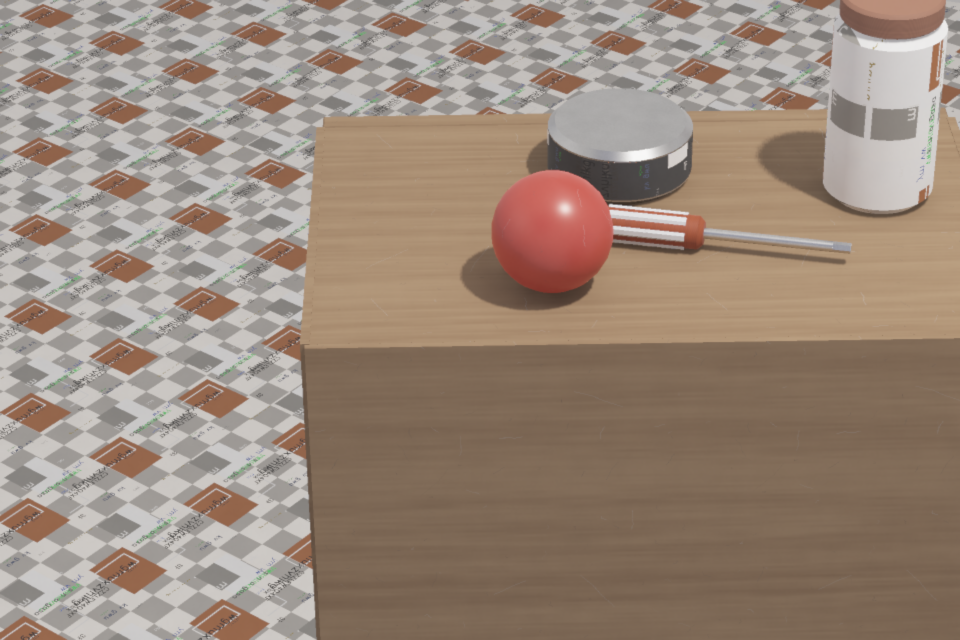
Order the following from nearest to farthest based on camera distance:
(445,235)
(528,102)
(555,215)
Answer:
1. (555,215)
2. (445,235)
3. (528,102)

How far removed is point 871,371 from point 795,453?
0.216 ft

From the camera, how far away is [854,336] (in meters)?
1.42

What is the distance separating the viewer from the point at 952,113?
15.017ft

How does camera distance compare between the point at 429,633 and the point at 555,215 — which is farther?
the point at 429,633

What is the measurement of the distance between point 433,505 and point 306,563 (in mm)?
2102

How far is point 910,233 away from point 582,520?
24.8cm

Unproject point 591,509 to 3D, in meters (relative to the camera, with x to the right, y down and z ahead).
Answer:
(0.062, 0.105, 1.473)

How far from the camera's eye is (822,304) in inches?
56.82

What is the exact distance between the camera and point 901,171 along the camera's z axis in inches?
59.12

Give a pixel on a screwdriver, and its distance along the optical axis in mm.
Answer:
(695,232), 1478 mm

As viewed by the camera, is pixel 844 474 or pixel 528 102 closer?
pixel 844 474

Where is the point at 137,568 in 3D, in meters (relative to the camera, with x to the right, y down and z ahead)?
(-0.458, 0.332, 3.544)

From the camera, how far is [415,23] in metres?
4.88

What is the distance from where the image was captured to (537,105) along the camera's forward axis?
461.6 cm

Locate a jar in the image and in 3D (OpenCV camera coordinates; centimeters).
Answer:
(884,103), at (22.6, -12.1, 147.7)

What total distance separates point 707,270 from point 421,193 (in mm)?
183

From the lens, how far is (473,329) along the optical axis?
1.43 m

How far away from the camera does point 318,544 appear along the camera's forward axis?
1.48 meters
